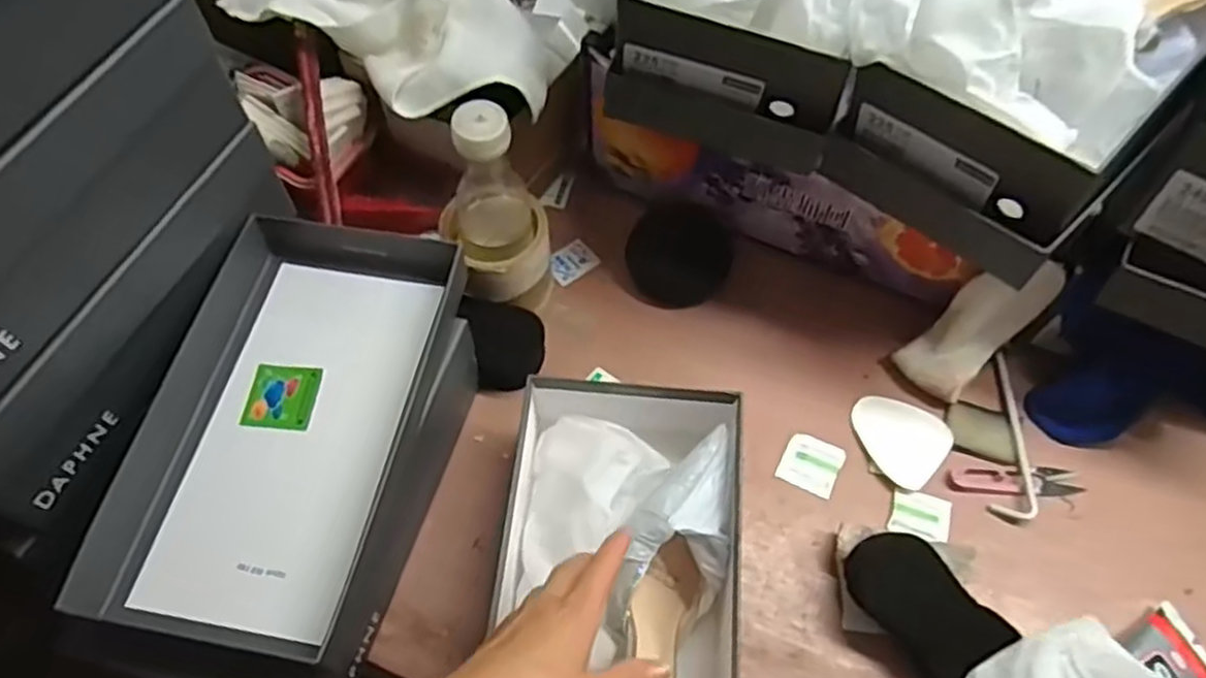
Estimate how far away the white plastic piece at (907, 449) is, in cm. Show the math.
Endpoints: (855, 403), (939, 470)
Physical span ≈ 8.7 cm
Apparent span = √((939 − 855)² + (470 − 403)²) = 107 px
Focal length ≈ 760 px
Depth = focal length × physical span ÷ apparent span = 760 × 8.7 ÷ 107 = 61.8 cm
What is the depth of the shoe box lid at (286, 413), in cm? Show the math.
Endpoints: (368, 232), (184, 634)
Physical span ≈ 30.1 cm
Apparent span = √((368 − 184)² + (634 − 232)²) = 442 px
Depth = focal length × physical span ÷ apparent span = 760 × 30.1 ÷ 442 = 51.8 cm
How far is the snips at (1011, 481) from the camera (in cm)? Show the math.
Endpoints: (945, 480), (1084, 486)
Physical span ≈ 11.0 cm
Apparent span = √((1084 − 945)² + (486 − 480)²) = 139 px
Depth = focal length × physical span ÷ apparent span = 760 × 11.0 ÷ 139 = 60.1 cm
